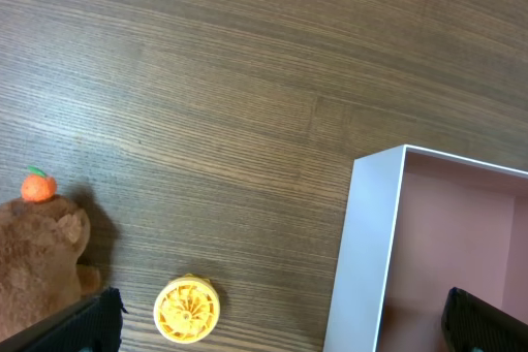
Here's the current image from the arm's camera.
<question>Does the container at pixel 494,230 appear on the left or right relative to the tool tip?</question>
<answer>right</answer>
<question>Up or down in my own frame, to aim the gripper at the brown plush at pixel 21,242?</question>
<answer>down</answer>
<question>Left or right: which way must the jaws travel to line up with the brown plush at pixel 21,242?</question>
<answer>left</answer>
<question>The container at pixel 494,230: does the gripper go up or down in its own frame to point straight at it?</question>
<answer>down</answer>
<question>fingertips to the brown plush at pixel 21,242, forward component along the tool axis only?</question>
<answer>10.0 cm</answer>
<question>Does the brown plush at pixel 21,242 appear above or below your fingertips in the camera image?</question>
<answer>above</answer>
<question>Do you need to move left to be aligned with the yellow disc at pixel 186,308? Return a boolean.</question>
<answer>true</answer>
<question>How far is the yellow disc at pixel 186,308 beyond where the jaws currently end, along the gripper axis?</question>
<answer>12.5 cm</answer>
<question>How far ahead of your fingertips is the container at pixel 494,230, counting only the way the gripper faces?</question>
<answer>22.5 cm</answer>
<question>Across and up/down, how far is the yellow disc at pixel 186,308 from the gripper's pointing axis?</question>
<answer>7.8 cm to the left, then 13.2 cm down</answer>
